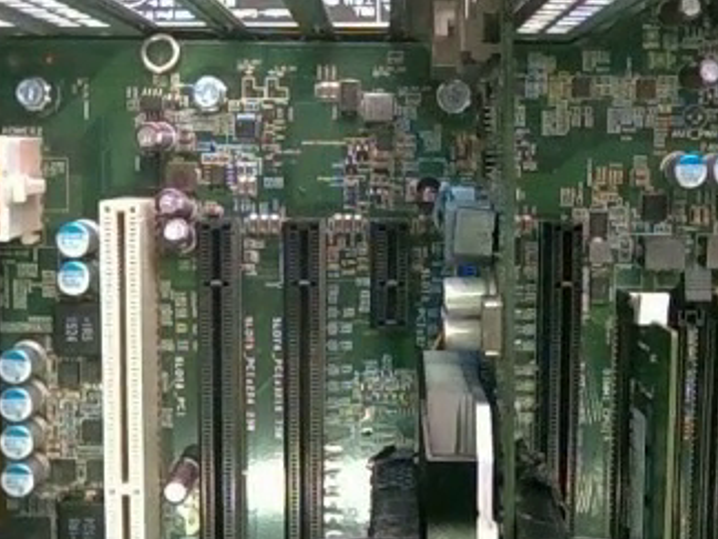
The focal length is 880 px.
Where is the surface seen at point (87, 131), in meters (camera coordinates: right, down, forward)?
(-0.065, -0.033, 0.210)

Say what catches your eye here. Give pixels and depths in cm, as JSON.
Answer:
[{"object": "green motherboard", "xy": [302, 116], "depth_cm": 20.9}, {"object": "gpu", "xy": [459, 515], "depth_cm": 12.7}]

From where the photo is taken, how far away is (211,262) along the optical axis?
0.696 ft

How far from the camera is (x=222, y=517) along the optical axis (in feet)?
0.723

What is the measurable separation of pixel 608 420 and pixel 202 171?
0.116 metres

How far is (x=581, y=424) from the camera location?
0.705ft

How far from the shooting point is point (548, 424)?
0.702 feet

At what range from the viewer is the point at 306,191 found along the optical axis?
0.693 feet

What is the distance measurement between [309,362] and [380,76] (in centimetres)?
7.1

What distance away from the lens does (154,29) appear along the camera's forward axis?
204 mm

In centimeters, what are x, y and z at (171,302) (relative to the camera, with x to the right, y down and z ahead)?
(-4.5, 0.8, 21.5)

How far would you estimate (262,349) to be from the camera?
21.6 centimetres

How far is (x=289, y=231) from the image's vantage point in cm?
21.2

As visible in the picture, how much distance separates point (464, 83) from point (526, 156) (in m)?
0.023

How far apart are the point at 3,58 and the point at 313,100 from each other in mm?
74
